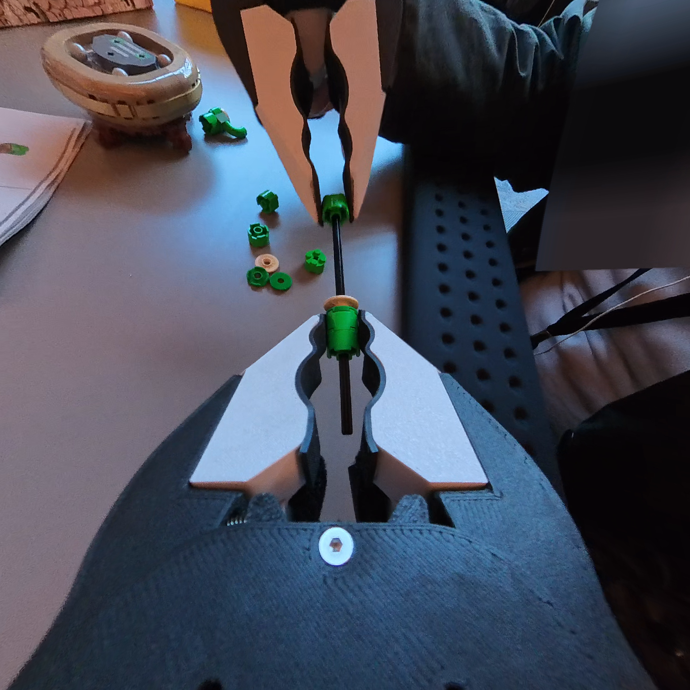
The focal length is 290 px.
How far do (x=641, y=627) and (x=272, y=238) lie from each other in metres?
0.42

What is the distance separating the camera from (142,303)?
0.19m

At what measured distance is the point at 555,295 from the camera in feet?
0.95

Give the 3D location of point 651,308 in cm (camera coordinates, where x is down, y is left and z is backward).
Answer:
(-2.5, -21.2, -20.1)

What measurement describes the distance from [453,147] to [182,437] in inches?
13.68

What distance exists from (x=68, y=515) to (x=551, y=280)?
41.2cm

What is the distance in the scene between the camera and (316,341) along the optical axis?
0.12 m

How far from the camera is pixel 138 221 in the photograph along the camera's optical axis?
0.712 feet

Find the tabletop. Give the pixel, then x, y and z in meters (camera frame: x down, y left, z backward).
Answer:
(112, 298), at (-0.030, 0.149, -0.186)

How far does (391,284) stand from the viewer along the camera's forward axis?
0.24 meters

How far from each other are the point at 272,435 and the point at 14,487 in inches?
6.10

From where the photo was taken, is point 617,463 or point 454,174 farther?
point 454,174

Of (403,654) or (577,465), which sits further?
(577,465)

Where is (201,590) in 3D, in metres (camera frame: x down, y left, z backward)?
(0.038, 0.022, -0.045)

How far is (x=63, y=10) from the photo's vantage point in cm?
30.8

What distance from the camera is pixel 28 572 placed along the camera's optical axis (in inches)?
4.88

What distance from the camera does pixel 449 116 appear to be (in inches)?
10.53

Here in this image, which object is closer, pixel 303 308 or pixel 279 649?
pixel 279 649
